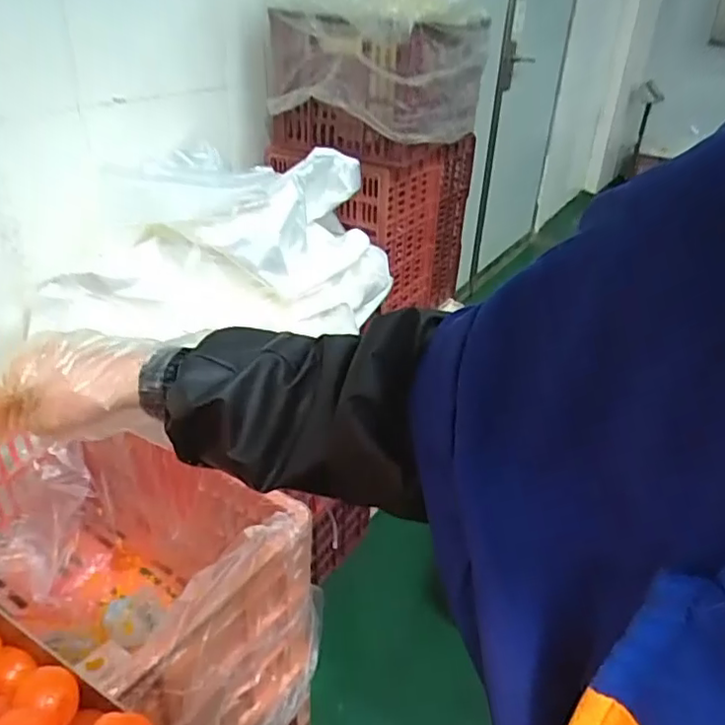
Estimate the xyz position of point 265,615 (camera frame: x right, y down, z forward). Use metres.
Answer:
(-0.101, 0.264, 0.645)

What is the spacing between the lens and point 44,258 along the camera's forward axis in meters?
0.99

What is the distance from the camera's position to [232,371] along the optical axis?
38.5 centimetres

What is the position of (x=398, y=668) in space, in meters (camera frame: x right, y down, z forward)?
(0.072, 0.600, 1.212)

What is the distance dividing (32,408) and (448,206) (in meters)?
1.23

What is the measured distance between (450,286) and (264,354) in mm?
1379

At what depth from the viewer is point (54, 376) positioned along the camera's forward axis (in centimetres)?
40.6

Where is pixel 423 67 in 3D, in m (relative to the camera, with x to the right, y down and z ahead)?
(0.105, -0.504, 1.053)

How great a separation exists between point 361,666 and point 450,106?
41.92 inches

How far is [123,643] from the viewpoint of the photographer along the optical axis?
0.76 metres

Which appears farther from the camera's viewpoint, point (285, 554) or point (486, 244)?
point (486, 244)

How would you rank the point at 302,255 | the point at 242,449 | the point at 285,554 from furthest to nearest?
the point at 302,255 → the point at 285,554 → the point at 242,449

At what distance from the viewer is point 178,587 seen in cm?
83.4

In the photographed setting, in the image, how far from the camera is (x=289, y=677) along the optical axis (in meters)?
0.74

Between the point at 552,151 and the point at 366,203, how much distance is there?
71.73 inches

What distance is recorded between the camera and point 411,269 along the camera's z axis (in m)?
1.37

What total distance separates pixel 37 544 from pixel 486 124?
1832mm

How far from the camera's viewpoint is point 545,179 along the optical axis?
2.73 meters

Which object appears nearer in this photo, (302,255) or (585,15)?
(302,255)

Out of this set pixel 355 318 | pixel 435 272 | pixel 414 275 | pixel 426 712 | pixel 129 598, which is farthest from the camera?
pixel 435 272

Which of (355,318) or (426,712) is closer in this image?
(355,318)

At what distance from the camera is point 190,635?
0.54 m

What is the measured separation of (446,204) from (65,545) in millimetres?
1077
